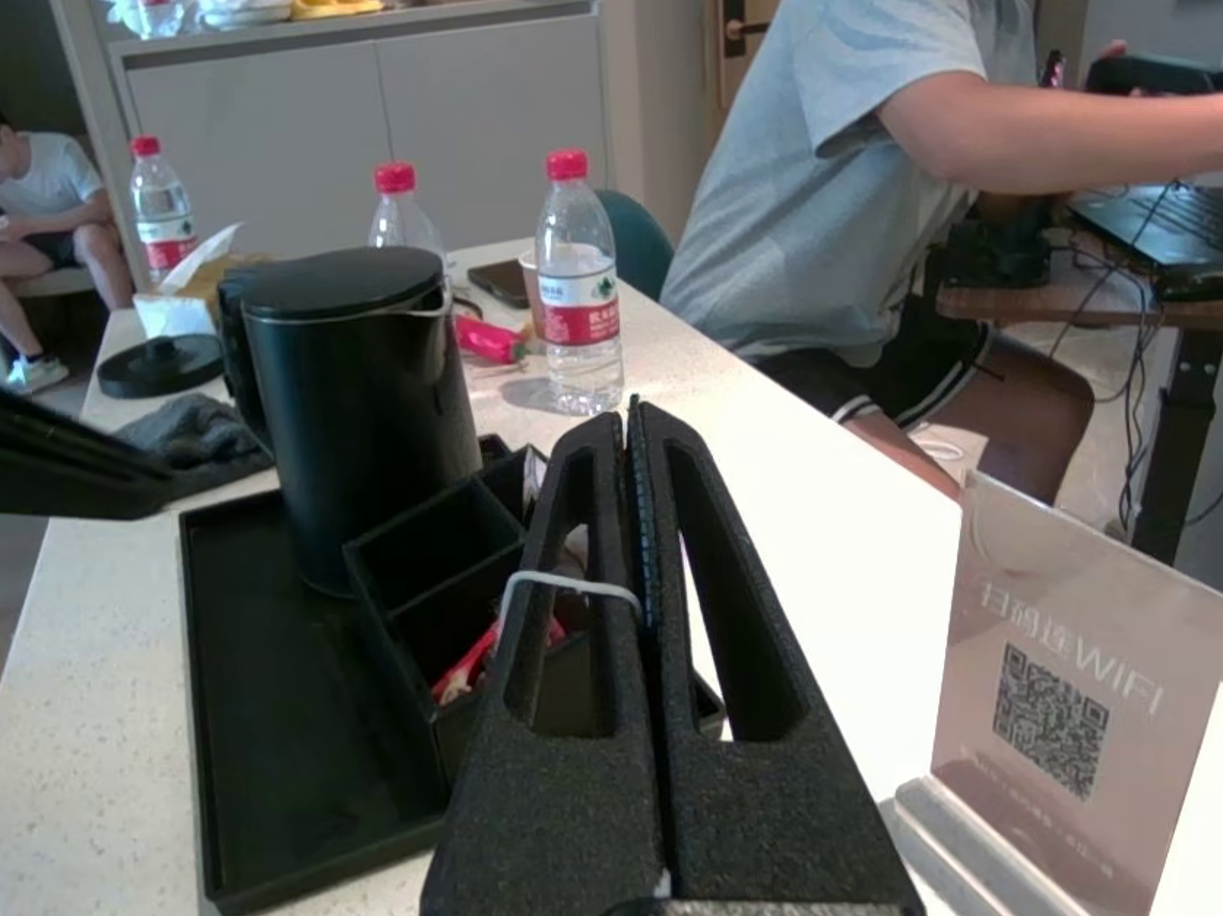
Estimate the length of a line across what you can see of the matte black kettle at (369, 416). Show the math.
Actual span ≈ 13.0 cm
Opposite edges: (258, 439), (466, 398)
Span in pixels = sqrt((466 - 258)^2 + (439 - 398)^2) = 212 px
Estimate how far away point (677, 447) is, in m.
0.113
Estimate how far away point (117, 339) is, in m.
1.097
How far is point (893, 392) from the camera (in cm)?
132.2
